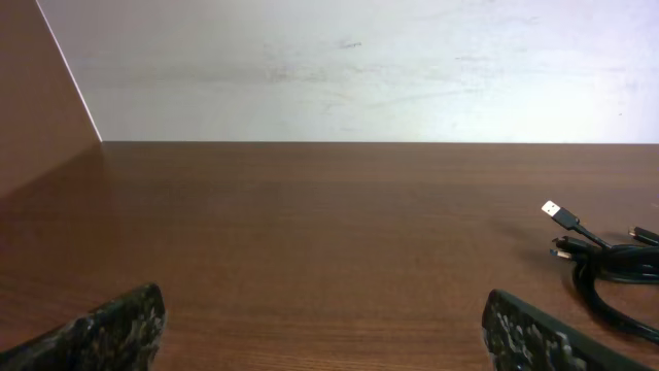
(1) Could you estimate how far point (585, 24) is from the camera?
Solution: About 0.492 meters.
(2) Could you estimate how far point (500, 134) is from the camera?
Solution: About 0.589 meters.
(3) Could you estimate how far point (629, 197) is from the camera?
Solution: About 0.434 meters.
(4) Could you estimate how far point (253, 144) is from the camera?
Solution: About 0.632 meters.
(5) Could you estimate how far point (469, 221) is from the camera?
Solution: About 0.404 meters.
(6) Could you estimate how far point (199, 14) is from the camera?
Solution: About 0.543 meters.
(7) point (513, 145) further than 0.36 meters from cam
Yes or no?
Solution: Yes.
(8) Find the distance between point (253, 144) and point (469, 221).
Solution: About 0.405 meters.
